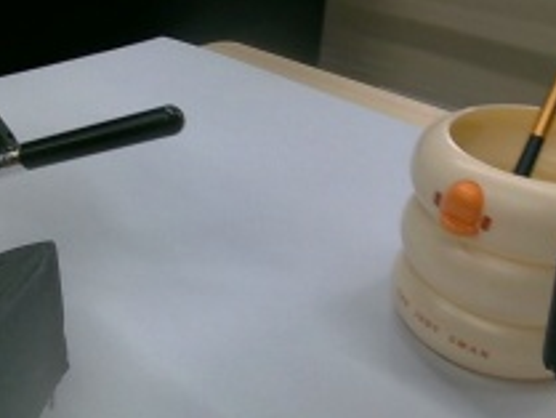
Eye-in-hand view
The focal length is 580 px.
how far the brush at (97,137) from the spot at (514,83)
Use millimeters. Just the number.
1464

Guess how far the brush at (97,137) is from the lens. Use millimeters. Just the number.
225

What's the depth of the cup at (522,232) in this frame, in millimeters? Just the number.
217

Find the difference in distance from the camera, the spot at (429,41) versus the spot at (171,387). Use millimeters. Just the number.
1354

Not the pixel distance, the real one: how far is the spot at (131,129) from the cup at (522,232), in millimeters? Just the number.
152

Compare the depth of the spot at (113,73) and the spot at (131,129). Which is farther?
spot at (113,73)

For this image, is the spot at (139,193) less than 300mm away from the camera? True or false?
False.

